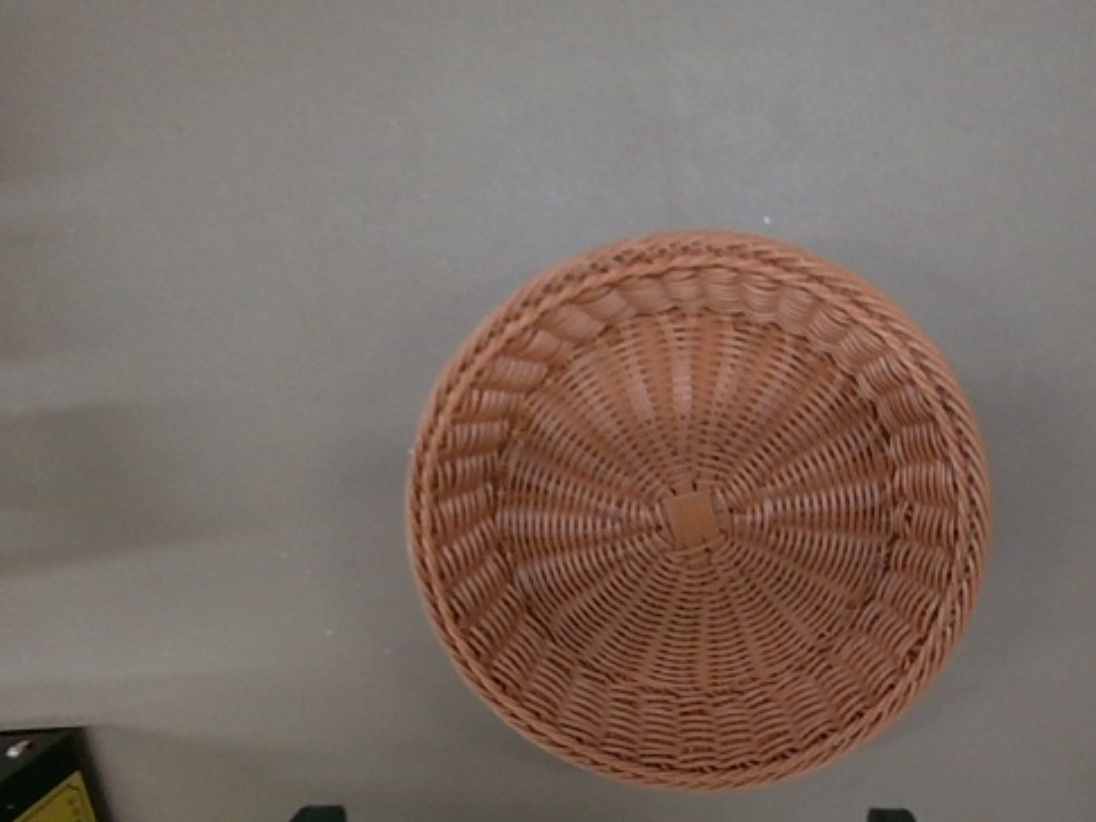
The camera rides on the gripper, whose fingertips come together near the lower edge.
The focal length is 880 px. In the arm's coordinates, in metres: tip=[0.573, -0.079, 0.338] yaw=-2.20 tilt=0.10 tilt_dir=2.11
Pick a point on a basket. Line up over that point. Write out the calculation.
Basket: pixel (699, 511)
Where the gripper would land: (677, 481)
Offset right in the image ≈ 0.012 m
Offset up in the image ≈ -0.018 m
Image right, in the arm's axes = (cos(yaw), sin(yaw)) = (cos(-2.20), sin(-2.20)) = (-0.589, -0.808)
Image up, in the arm's axes = (-sin(yaw), cos(yaw)) = (0.808, -0.589)
Move = offset right · image right + offset up · image up = 0.012 · (-0.589, -0.808) + (-0.018) · (0.808, -0.589) = (-0.022, 0.001) m
Target = tip + move = (0.573, -0.079) + (-0.022, 0.001) = (0.551, -0.078) m
Distance to move = √((-0.022)² + 0.001²) = 0.022 m
Lined up already (within 0.02 m)? 0.022 ≥ 0.02, so no
